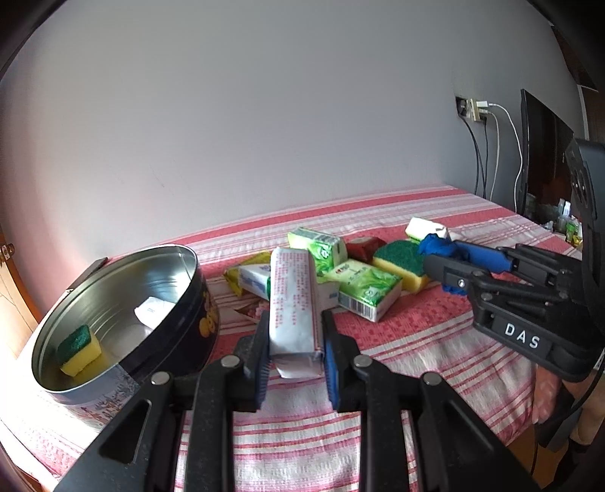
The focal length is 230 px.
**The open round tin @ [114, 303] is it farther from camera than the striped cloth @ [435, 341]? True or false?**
true

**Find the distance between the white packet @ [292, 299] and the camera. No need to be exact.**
11 cm

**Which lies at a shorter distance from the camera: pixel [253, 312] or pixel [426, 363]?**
pixel [426, 363]

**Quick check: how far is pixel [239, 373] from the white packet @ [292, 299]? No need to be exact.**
4 cm

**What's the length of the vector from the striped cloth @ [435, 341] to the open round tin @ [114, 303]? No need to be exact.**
41 cm

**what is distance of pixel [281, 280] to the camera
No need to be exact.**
12 cm

